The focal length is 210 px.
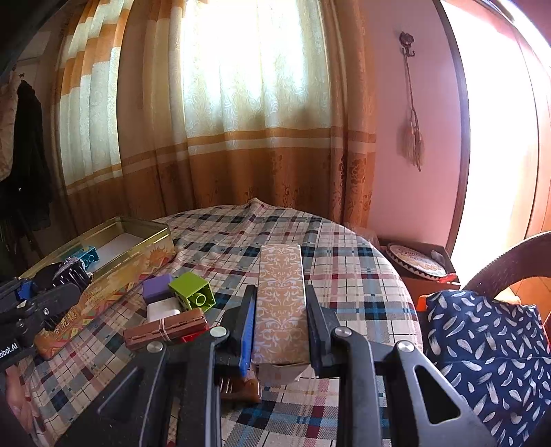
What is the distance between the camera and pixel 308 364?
78 millimetres

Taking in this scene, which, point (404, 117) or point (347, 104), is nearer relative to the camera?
point (347, 104)

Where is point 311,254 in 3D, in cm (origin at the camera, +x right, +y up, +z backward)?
(4.6, -2.4, -28.7)

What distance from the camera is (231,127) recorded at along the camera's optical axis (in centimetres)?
62.3

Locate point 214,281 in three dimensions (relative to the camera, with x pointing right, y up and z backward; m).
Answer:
(-0.081, -0.056, -0.256)

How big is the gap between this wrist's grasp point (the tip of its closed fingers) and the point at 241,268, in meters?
0.16

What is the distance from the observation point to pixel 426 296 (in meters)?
0.32

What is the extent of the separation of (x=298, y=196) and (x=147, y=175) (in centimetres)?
61.6

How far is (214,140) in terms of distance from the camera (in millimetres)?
682

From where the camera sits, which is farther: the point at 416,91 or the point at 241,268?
the point at 416,91

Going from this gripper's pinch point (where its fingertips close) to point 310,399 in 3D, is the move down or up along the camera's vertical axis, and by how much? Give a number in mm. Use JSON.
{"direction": "down", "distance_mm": 74}

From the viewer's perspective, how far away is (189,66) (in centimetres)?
54.0

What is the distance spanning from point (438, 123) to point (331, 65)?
19.38 inches

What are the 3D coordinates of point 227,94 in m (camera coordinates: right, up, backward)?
(-0.170, 0.477, -0.578)

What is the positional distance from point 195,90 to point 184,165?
0.952 feet

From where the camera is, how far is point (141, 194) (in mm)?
725

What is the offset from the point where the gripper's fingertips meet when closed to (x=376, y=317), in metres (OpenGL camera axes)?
(0.089, -0.038, -0.041)

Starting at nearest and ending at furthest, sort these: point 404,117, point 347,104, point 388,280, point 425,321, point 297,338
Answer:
point 297,338 → point 388,280 → point 425,321 → point 347,104 → point 404,117

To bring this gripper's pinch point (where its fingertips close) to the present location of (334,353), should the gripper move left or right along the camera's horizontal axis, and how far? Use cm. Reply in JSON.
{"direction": "right", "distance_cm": 2.0}

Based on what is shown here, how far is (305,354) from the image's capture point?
0.08m

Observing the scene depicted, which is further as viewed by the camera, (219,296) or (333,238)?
(333,238)

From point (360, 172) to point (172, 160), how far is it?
694mm

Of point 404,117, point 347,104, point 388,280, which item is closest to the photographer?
point 388,280

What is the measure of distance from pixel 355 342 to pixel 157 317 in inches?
7.16

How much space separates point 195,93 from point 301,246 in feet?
2.22

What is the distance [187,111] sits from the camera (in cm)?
60.9

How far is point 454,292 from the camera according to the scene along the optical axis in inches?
10.38
